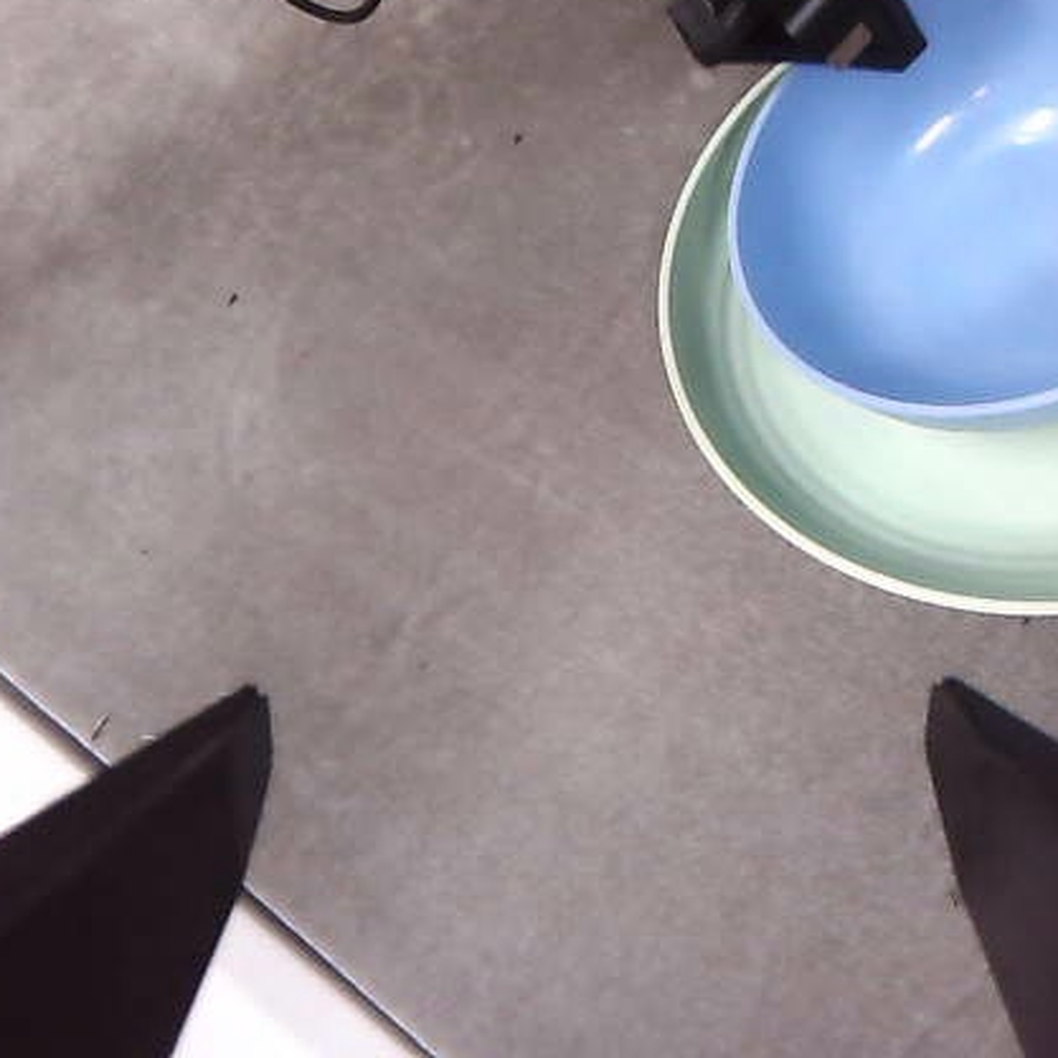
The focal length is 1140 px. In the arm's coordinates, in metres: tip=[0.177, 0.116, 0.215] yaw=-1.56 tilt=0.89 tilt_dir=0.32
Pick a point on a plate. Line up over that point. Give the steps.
Plate: at (1036, 511)
Spot straight below the gripper: (868, 897)
Error right in the picture ≈ 0.055 m
Error up in the picture ≈ 0.093 m
Picture right, in the arm's axes = (cos(yaw), sin(yaw)) = (cos(-1.56), sin(-1.56)) = (0.011, -1.000)
Picture up, in the arm's axes = (-sin(yaw), cos(yaw)) = (1.000, 0.011)
Move = error right × picture right + error up × picture up = 0.055 × (0.011, -1.000) + 0.093 × (1.000, 0.011) = (0.094, -0.054) m
Goal = tip + move = (0.177, 0.116) + (0.094, -0.054) = (0.271, 0.062) m
Distance to move = √(0.094² + (-0.054)²) = 0.108 m
Lined up before the move (within 0.02 m)? 0.108 ≥ 0.02, so no
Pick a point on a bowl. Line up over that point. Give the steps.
Bowl: at (1011, 173)
Spot straight below the gripper: (868, 897)
Error right in the picture ≈ 0.063 m
Error up in the picture ≈ 0.190 m
Picture right, in the arm's axes = (cos(yaw), sin(yaw)) = (cos(-1.56), sin(-1.56)) = (0.011, -1.000)
Picture up, in the arm's axes = (-sin(yaw), cos(yaw)) = (1.000, 0.011)
Move = error right × picture right + error up × picture up = 0.063 × (0.011, -1.000) + 0.190 × (1.000, 0.011) = (0.191, -0.061) m
Goal = tip + move = (0.177, 0.116) + (0.191, -0.061) = (0.368, 0.055) m
Distance to move = √(0.191² + (-0.061)²) = 0.201 m
Lined up before the move (within 0.02 m)? 0.201 ≥ 0.02, so no
